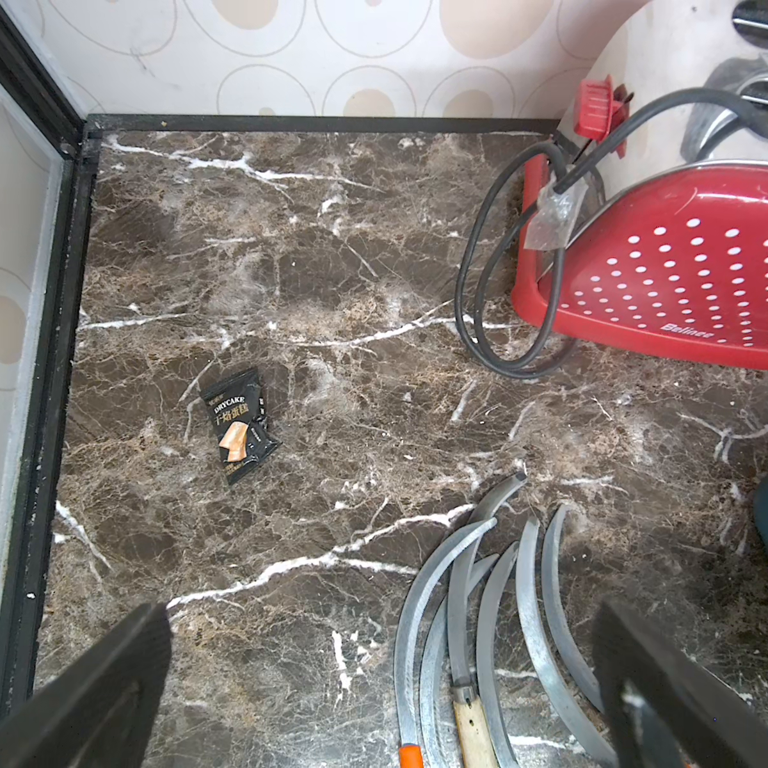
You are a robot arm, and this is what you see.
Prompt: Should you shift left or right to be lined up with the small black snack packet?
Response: Left.

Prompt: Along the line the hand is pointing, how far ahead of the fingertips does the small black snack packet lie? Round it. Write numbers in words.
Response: Twenty-five centimetres.

